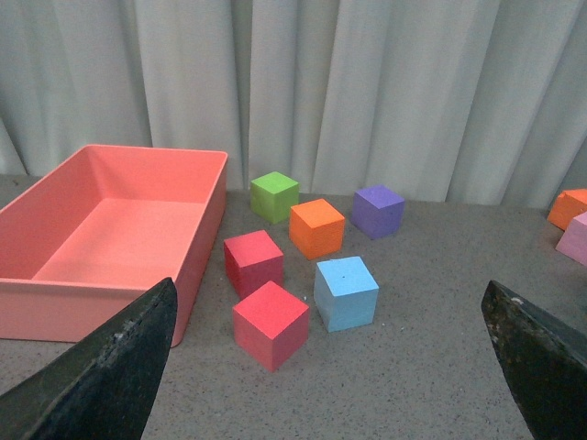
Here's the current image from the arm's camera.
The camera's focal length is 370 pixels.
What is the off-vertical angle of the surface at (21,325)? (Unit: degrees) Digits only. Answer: 6
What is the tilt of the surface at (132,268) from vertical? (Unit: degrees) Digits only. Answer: 89
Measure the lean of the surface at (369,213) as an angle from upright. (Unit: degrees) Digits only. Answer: 2
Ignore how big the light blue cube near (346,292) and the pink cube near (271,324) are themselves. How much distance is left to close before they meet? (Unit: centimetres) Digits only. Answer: 2.8
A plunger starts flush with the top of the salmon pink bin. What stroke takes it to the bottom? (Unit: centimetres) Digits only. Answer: 9.9
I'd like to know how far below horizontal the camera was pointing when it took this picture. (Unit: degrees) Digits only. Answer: 33
